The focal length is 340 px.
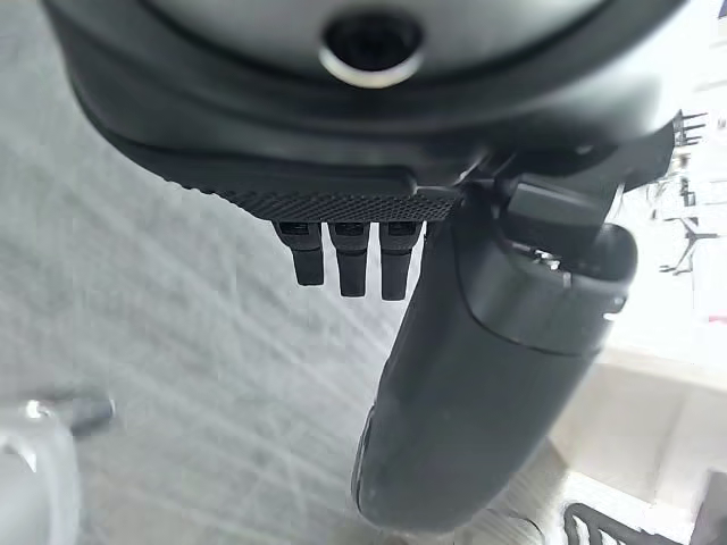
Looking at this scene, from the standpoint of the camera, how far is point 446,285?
6.1cm

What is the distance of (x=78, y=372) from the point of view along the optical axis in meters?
0.46

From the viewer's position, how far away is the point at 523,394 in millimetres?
62

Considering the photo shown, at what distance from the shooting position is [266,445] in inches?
25.26

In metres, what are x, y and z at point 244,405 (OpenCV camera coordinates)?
(-0.240, 0.210, 0.608)

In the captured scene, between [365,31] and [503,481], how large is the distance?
3.22 inches

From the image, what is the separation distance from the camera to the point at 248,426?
615 millimetres

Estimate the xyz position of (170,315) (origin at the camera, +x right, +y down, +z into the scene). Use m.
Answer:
(-0.316, 0.042, 0.518)

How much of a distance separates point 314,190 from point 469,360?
1.65 inches

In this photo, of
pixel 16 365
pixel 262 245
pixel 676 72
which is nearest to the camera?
pixel 676 72

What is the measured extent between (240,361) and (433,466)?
58.5cm

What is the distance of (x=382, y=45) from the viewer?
0.138 feet

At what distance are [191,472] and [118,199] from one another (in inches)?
17.16

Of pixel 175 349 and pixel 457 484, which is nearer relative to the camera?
pixel 457 484

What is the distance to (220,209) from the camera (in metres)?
0.54

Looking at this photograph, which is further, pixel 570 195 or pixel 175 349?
pixel 175 349

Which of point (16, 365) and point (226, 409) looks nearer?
point (16, 365)

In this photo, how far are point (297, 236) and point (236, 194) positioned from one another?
6.0 centimetres

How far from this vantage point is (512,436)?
6.6cm

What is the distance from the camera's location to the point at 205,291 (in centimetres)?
54.3

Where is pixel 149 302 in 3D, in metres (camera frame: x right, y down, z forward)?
(-0.336, 0.022, 0.499)

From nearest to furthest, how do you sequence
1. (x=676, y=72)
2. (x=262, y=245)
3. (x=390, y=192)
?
(x=676, y=72) < (x=390, y=192) < (x=262, y=245)

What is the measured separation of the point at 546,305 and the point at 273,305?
23.65 inches
